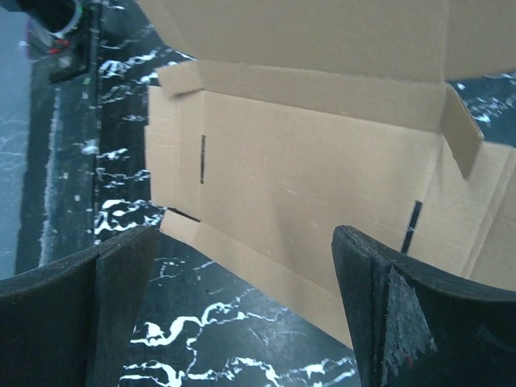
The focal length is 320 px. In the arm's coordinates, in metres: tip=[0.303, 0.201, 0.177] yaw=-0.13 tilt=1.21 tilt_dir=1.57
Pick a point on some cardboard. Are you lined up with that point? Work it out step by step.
Cardboard: at (314, 118)
Going straight down, the gripper lands at: (291, 260)
Gap right in the image ≈ 0.032 m
Gap up in the image ≈ 0.088 m
Image right, in the arm's axes = (cos(yaw), sin(yaw)) = (cos(-0.13), sin(-0.13)) = (0.992, -0.130)
Image up, in the arm's axes = (-sin(yaw), cos(yaw)) = (0.130, 0.992)
Move = gap right * image right + gap up * image up = 0.032 * (0.992, -0.130) + 0.088 * (0.130, 0.992) = (0.043, 0.083) m
Target = tip + move = (0.303, 0.201) + (0.043, 0.083) = (0.346, 0.284) m
Distance to move = sqrt(0.043^2 + 0.083^2) = 0.093 m
Lined up (within 0.02 m)? 0.093 >= 0.02, so no
